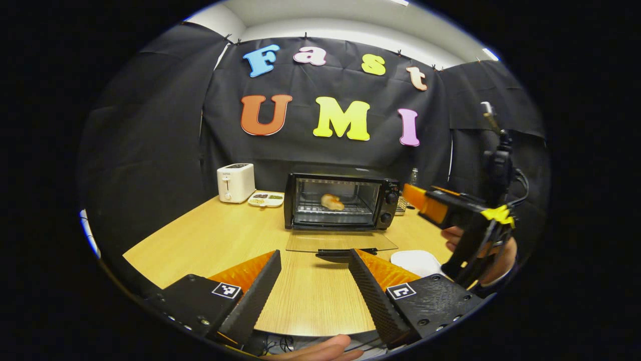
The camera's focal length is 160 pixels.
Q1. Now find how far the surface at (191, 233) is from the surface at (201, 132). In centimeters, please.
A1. 73.1 cm

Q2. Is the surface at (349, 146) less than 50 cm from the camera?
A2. no

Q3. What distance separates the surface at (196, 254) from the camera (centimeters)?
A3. 25.5 cm

